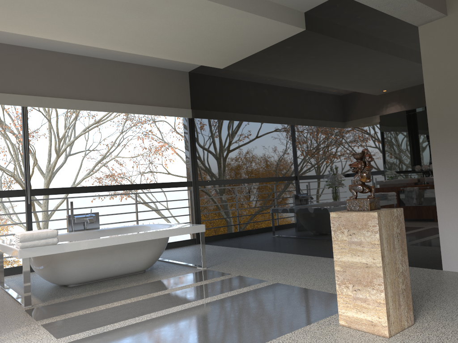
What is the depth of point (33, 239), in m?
3.534
